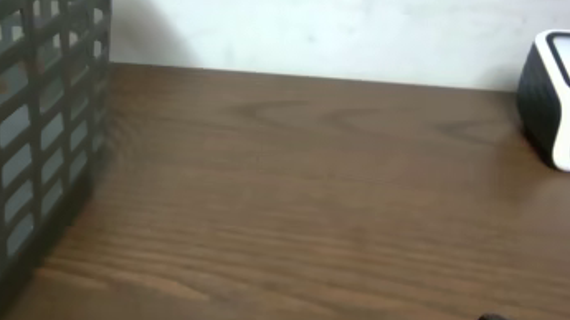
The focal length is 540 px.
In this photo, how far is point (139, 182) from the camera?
0.403 metres

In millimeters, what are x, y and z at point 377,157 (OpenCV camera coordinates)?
(77, -2, 476)

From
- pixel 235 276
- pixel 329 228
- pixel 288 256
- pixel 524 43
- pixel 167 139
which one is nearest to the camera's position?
pixel 235 276

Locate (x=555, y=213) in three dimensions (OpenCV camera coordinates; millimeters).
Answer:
(200, 40, 433)

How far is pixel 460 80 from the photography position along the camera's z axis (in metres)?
0.616

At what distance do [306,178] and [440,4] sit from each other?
0.260m

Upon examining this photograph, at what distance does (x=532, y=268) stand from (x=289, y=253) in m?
0.158

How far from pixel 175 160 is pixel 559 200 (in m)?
0.302

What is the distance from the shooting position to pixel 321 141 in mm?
488

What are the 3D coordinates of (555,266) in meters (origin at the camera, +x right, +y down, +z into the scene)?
(0.175, 0.070, 0.379)

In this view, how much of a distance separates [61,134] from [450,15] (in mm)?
421

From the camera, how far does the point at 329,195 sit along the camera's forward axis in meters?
0.418

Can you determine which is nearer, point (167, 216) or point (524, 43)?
point (167, 216)

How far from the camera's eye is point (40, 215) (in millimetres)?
314

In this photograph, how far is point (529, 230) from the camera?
410 millimetres

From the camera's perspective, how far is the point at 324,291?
1.089 feet

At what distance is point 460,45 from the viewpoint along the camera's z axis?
59.4 cm

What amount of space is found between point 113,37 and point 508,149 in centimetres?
41.3

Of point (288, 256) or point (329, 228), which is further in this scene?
point (329, 228)

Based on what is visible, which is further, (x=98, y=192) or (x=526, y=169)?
(x=526, y=169)

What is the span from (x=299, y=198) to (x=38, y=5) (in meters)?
0.229

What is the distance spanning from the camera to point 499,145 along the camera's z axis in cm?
51.7

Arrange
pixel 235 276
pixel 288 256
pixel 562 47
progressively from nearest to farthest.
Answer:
pixel 235 276
pixel 288 256
pixel 562 47
